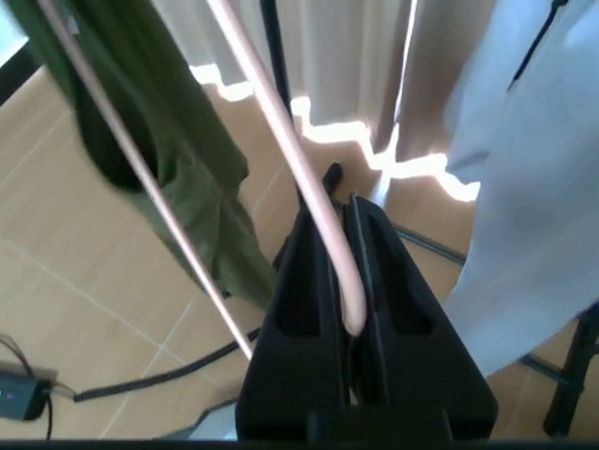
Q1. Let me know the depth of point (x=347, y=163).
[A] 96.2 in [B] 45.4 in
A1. [B]

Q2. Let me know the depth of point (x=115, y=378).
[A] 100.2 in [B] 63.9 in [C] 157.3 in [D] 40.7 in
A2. [D]

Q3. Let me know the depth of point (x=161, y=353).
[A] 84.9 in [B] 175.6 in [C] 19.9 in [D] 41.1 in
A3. [D]

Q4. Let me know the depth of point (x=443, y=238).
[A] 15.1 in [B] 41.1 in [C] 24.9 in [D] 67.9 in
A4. [B]

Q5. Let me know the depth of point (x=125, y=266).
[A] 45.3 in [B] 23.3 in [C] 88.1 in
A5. [A]

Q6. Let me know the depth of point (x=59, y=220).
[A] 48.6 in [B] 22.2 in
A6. [A]

